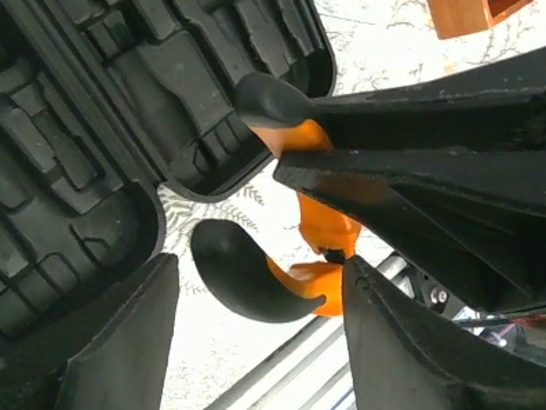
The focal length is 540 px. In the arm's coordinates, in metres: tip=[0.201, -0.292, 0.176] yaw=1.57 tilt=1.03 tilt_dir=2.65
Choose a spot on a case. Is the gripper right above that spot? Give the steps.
Case: at (48, 25)
Spot straight below the gripper: (257, 264)
Offset right in the picture ≈ -0.018 m
Offset up in the picture ≈ 0.095 m
Picture right, in the arm's axes = (cos(yaw), sin(yaw)) = (cos(1.57), sin(1.57)) = (0.001, 1.000)
Picture up, in the arm's axes = (-sin(yaw), cos(yaw)) = (-1.000, 0.001)
Move = offset right · picture right + offset up · picture up = -0.018 · (0.001, 1.000) + 0.095 · (-1.000, 0.001) = (-0.095, -0.018) m
Goal = tip + move = (0.201, -0.292) + (-0.095, -0.018) = (0.106, -0.310) m
Distance to move = √((-0.095)² + (-0.018)²) = 0.097 m
Lined up (within 0.02 m)? 0.097 ≥ 0.02, so no
